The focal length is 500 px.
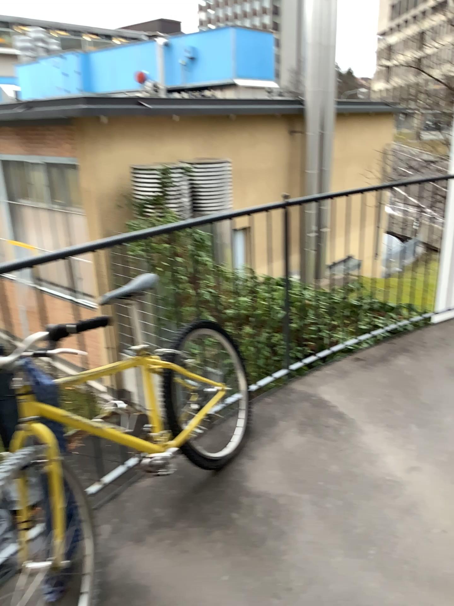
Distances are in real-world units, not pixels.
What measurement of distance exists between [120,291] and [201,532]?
927mm

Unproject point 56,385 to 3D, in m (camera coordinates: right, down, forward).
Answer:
(-0.52, 0.27, 1.54)

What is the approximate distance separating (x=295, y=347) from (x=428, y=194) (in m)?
1.42

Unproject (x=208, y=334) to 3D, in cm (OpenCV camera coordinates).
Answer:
(-8, 17, 232)

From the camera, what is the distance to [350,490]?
200cm

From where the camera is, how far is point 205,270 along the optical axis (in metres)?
2.33

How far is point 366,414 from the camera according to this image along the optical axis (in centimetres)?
251

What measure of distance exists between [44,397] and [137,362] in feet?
1.41

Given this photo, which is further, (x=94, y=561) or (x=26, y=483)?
(x=94, y=561)

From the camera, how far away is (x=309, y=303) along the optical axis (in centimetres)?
294

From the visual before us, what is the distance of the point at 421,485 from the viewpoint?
2.02 m

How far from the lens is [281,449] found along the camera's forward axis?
88.9 inches

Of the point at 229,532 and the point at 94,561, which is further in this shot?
the point at 229,532

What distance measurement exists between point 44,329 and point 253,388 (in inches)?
59.4

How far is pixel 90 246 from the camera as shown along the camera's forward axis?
180 centimetres

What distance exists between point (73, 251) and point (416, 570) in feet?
5.24

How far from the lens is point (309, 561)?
5.52 feet

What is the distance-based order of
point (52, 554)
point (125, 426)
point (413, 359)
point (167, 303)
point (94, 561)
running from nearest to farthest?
point (52, 554) → point (94, 561) → point (125, 426) → point (167, 303) → point (413, 359)

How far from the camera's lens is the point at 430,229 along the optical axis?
132 inches

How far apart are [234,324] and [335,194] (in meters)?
1.01

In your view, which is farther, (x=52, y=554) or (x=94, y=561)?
(x=94, y=561)

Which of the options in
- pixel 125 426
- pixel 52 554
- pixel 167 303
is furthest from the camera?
pixel 167 303

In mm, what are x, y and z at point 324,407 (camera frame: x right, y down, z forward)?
(506, 572, 2580)
